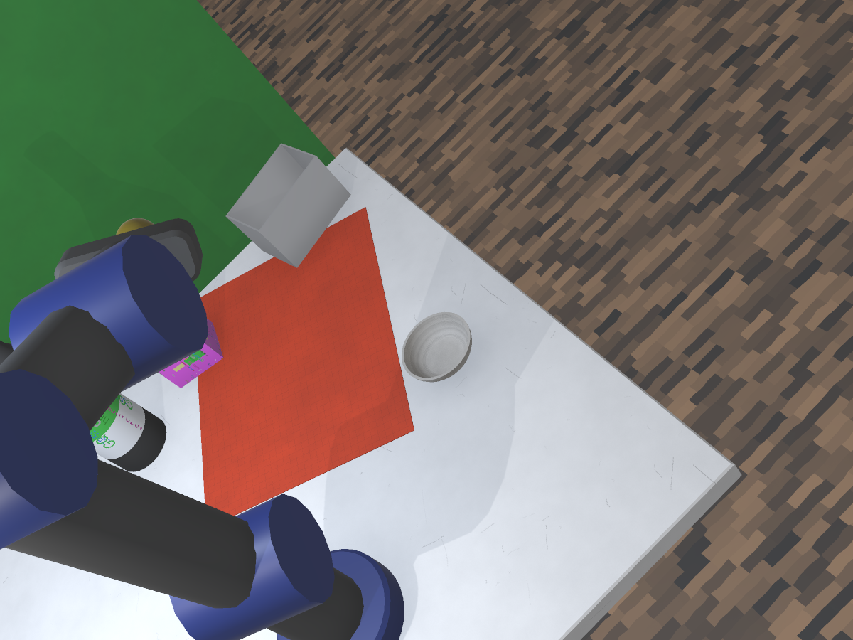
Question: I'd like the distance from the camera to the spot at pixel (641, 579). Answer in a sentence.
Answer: Measured from the camera, the spot at pixel (641, 579) is 1.55 m away.

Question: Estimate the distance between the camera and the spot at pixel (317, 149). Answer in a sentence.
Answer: The z-distance from the camera to the spot at pixel (317, 149) is 1.80 m.

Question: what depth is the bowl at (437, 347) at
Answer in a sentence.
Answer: The range from the camera to the bowl at (437, 347) is 1.14 m.

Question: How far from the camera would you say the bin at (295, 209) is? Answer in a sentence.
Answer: The bin at (295, 209) has a depth from the camera of 1.29 m.

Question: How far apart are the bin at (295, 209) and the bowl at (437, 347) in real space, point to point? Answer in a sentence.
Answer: In the real scene, the bin at (295, 209) and the bowl at (437, 347) are separated by 0.29 m, point to point.

